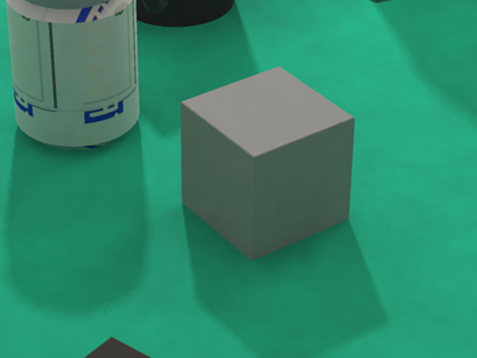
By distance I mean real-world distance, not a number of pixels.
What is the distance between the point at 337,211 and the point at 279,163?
0.053 meters

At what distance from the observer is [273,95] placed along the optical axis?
28.19 inches

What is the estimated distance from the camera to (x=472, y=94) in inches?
32.56

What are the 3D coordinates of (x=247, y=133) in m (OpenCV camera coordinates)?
(0.004, -0.020, 0.688)

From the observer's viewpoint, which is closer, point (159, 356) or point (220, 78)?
point (159, 356)

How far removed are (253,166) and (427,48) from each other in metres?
0.225

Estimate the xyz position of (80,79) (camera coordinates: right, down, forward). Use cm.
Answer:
(-7.6, -4.8, 75.0)

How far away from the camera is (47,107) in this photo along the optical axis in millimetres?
761

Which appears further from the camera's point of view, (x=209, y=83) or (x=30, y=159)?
(x=209, y=83)

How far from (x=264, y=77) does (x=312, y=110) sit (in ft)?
0.117

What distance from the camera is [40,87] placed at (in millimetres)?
756

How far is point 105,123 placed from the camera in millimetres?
769

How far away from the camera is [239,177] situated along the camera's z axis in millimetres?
689

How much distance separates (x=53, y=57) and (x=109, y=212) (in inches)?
3.09

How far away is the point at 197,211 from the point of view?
0.732 metres

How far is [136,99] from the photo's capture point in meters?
0.785

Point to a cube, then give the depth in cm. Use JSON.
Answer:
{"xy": [266, 161], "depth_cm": 67.9}

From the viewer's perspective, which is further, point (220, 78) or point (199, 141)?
point (220, 78)
